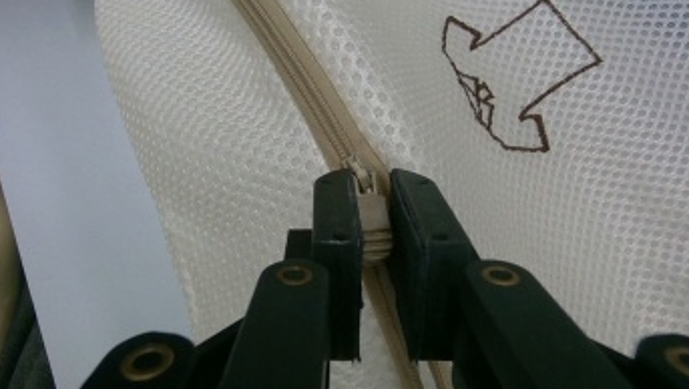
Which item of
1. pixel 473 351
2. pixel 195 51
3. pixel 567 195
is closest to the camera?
pixel 473 351

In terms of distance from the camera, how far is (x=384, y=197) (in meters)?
0.10

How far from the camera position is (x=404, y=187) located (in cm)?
9.2

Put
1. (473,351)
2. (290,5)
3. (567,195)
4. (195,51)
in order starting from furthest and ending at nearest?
(567,195) > (195,51) > (290,5) > (473,351)

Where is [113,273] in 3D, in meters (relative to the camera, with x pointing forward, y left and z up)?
(0.170, 0.091, -0.031)

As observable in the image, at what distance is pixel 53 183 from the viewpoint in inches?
7.05

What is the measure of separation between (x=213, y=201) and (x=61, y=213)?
9.5 cm

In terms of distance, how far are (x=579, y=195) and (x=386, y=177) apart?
0.10 metres

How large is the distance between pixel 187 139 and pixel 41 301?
100 millimetres

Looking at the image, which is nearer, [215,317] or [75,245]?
[215,317]

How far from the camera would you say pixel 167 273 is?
0.563 ft

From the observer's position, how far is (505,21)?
0.18 meters

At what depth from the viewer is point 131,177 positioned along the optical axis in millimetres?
181

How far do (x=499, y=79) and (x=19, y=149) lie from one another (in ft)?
0.67

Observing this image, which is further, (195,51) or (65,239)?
(65,239)

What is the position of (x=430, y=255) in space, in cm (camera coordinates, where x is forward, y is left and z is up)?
(7.5, -1.5, -1.0)

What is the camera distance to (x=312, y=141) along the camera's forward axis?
0.11 metres

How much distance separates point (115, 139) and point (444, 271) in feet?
0.54

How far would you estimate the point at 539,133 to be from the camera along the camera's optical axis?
17.3cm

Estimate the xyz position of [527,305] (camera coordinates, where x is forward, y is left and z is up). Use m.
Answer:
(0.064, -0.027, -0.016)

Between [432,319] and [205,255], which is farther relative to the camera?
[205,255]

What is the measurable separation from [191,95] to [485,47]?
0.394 feet

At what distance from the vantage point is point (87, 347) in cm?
16.3
